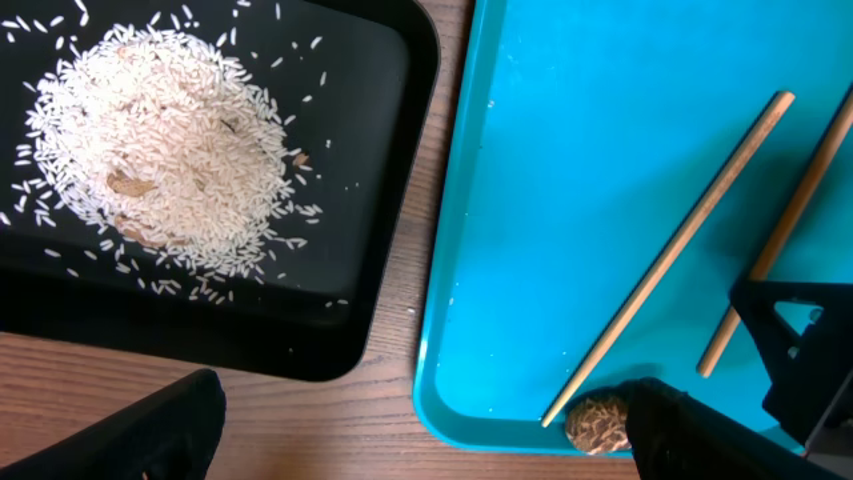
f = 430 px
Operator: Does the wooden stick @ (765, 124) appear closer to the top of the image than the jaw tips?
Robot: Yes.
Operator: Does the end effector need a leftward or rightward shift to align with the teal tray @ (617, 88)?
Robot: Confirmed: right.
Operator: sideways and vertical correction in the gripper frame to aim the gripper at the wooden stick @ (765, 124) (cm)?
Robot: Aligning the claw with the wooden stick @ (765, 124) in the gripper frame takes 18.1cm to the right and 2.7cm up.
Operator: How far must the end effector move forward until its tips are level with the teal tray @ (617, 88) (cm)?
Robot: Roughly 16.3cm.
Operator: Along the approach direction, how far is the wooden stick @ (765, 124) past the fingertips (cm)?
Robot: The wooden stick @ (765, 124): 16.3cm.
